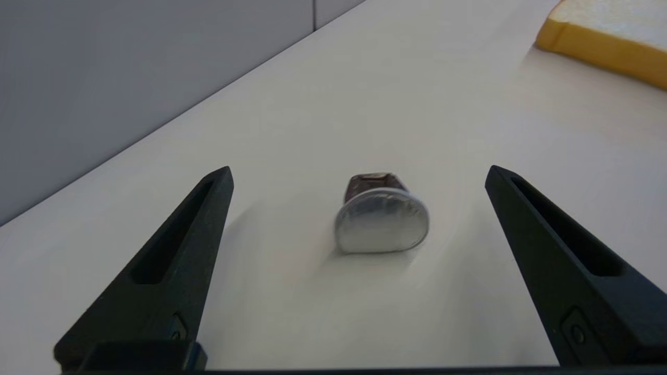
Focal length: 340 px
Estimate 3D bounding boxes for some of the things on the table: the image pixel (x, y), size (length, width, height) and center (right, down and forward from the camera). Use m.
1. brown coffee capsule: [378, 213], [0.035, 0.028, 0.036], [0.018, 0.010, 0.136] m

